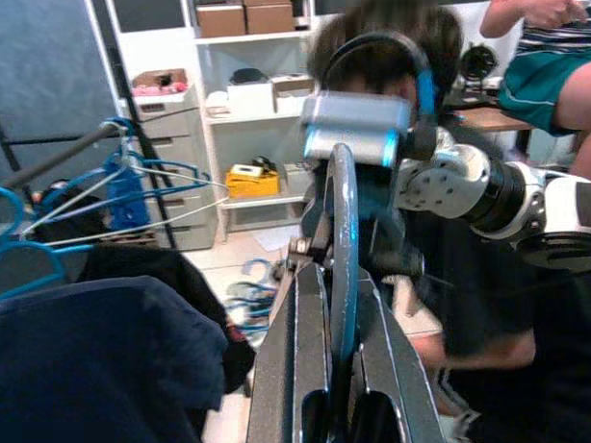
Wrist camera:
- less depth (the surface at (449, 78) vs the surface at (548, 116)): The surface at (449, 78)
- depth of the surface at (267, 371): 70 mm
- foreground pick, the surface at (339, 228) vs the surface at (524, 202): The surface at (339, 228)
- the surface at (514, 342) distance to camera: 619 mm
